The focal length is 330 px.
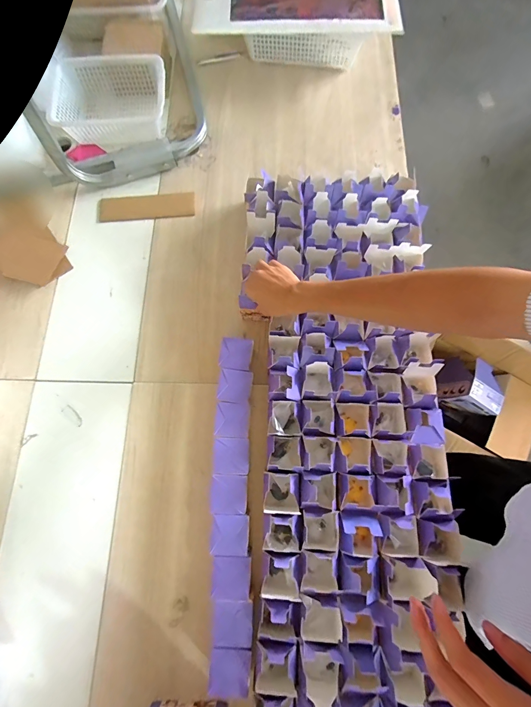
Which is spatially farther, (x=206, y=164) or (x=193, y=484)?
(x=206, y=164)

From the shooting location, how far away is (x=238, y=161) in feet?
2.631

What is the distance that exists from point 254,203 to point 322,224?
150 mm

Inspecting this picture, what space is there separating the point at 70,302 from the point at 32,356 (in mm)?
137

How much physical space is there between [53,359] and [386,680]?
794mm

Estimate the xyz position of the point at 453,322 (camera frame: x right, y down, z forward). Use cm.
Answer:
(19.8, -3.2, 34.5)

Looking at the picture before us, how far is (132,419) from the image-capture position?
0.641m

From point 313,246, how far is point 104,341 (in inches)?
18.63

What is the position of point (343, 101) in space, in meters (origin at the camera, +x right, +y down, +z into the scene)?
(0.204, -0.661, 0.855)

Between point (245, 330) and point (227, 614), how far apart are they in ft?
1.586

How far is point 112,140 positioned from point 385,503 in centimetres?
101.1

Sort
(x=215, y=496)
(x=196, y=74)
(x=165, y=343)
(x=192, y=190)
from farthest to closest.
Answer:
(x=196, y=74), (x=192, y=190), (x=165, y=343), (x=215, y=496)

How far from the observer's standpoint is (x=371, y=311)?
16.09 inches

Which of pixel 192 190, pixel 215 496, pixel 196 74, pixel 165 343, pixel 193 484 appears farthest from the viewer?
pixel 196 74

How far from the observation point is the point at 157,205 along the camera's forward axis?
0.782 m

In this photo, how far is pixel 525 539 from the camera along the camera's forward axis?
39.3 centimetres

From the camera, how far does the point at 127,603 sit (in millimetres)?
567

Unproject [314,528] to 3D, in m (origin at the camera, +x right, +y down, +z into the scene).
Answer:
(0.084, 0.302, 0.565)

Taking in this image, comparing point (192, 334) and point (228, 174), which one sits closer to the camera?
point (192, 334)

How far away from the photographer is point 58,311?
27.93 inches

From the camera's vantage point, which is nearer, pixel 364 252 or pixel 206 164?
pixel 364 252

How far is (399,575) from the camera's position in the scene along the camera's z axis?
55.1 centimetres

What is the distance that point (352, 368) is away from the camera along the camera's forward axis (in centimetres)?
58.6
